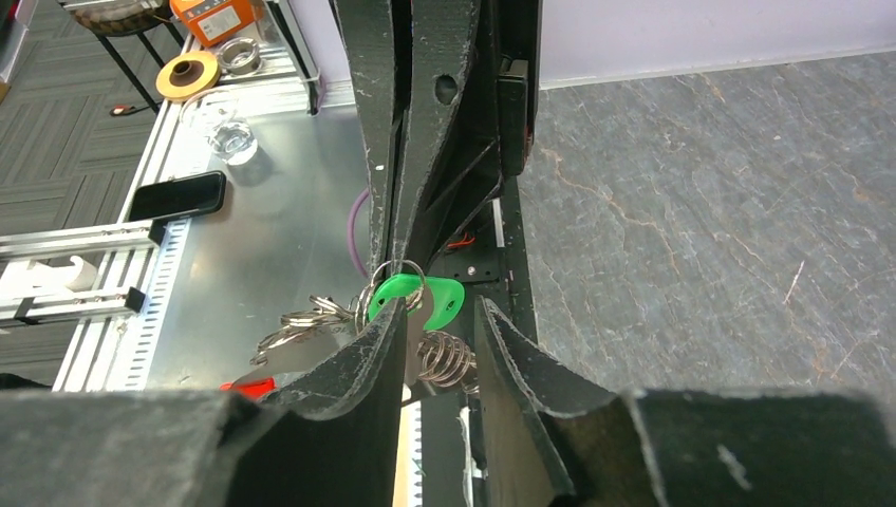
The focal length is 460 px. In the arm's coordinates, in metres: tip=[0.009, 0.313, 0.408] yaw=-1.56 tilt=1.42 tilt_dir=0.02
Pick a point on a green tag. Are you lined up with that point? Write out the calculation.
Green tag: at (403, 284)
Spot straight below the gripper: (454, 355)
Offset right in the picture ≈ -0.013 m
Offset up in the picture ≈ 0.011 m
Picture right, in the arm's axes = (cos(yaw), sin(yaw)) = (cos(-1.56), sin(-1.56)) = (0.011, -1.000)
Picture up, in the arm's axes = (-sin(yaw), cos(yaw)) = (1.000, 0.011)
Move = offset right × picture right + offset up × picture up = -0.013 × (0.011, -1.000) + 0.011 × (1.000, 0.011) = (0.011, 0.013) m
Target = tip + move = (0.009, 0.313) + (0.011, 0.013) = (0.020, 0.326) m
Distance to move = √(0.011² + 0.013²) = 0.017 m
Lined up (within 0.02 m)? 0.017 < 0.02, so yes
